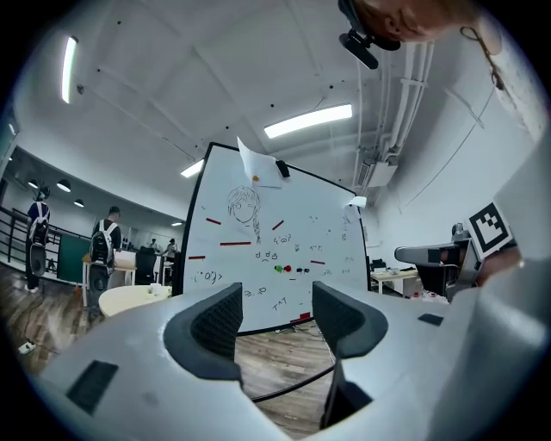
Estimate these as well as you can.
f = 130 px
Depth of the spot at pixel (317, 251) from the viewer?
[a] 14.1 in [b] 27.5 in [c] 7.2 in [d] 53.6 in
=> [b]
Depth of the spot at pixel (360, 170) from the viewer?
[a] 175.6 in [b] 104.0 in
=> [b]
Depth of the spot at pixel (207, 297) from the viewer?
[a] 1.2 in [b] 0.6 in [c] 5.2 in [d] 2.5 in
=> [d]
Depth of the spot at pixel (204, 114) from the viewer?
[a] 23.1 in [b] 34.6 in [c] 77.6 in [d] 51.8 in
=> [c]
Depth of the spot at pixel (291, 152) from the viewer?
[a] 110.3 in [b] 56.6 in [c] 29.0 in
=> [a]
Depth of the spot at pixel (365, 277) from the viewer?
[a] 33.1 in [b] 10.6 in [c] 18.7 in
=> [a]
